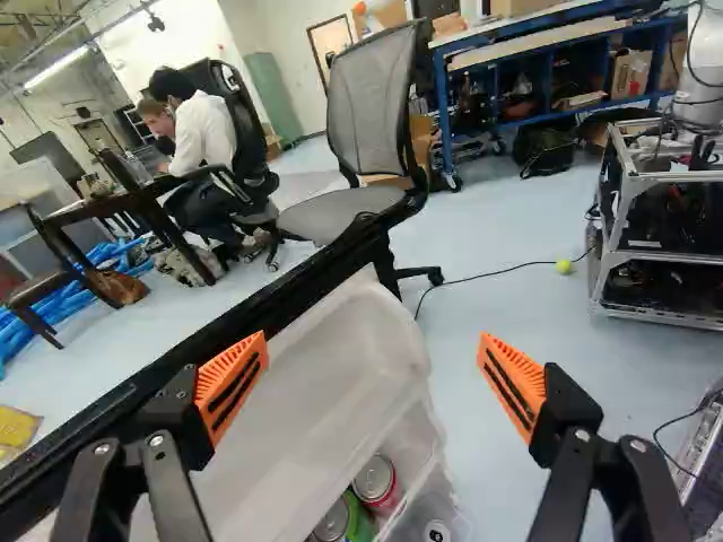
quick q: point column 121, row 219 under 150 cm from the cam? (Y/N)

N

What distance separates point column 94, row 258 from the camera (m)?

2.508

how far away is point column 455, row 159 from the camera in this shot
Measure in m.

2.773

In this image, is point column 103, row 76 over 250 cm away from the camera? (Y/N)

Y

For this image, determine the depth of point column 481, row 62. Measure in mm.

1754

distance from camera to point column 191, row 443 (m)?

0.110

